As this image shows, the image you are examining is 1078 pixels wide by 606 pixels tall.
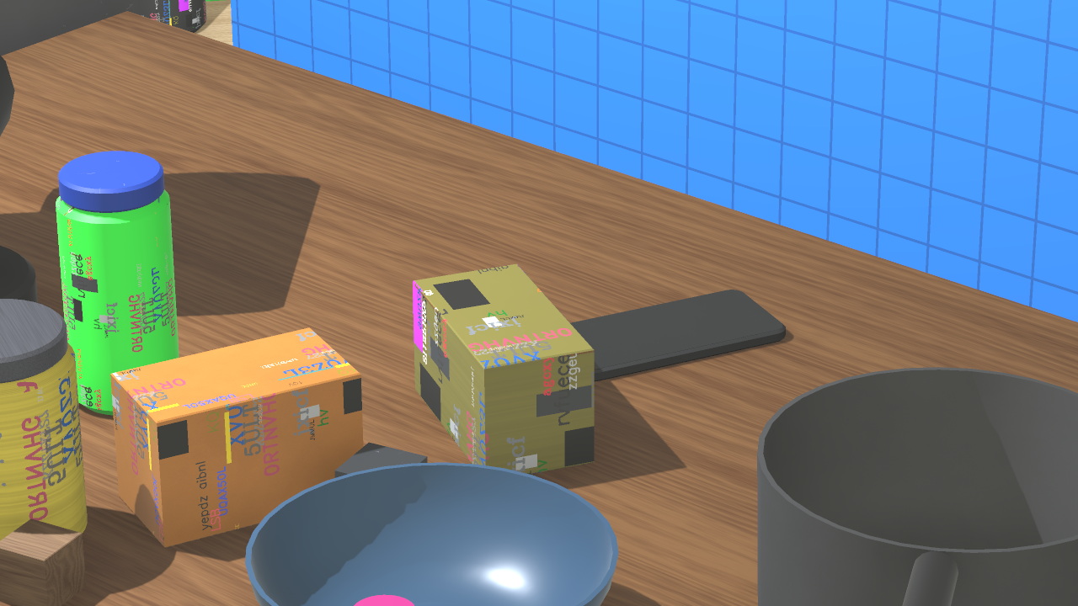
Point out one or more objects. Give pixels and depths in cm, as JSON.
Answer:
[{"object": "jar", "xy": [115, 268], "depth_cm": 189.4}]

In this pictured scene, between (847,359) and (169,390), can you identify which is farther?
(847,359)

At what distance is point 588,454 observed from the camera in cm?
188.0

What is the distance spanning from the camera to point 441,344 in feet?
6.240

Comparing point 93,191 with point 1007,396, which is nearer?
point 1007,396

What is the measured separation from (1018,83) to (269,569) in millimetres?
730

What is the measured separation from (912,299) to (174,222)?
503 millimetres

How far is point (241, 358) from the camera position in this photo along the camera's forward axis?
1.832 metres

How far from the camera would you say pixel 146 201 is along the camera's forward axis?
1889 millimetres

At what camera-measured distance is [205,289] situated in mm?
2103

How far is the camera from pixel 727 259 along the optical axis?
214.0 cm

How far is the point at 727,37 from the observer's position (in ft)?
7.686

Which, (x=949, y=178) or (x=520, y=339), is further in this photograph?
(x=949, y=178)

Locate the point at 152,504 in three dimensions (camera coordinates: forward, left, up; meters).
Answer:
(1.800, 0.214, -0.112)

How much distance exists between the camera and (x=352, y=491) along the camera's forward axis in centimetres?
175.2

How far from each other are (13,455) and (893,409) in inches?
18.62

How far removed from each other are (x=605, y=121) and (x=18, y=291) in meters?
0.585

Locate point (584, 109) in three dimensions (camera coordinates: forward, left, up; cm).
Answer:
(246.2, -3.4, 14.7)
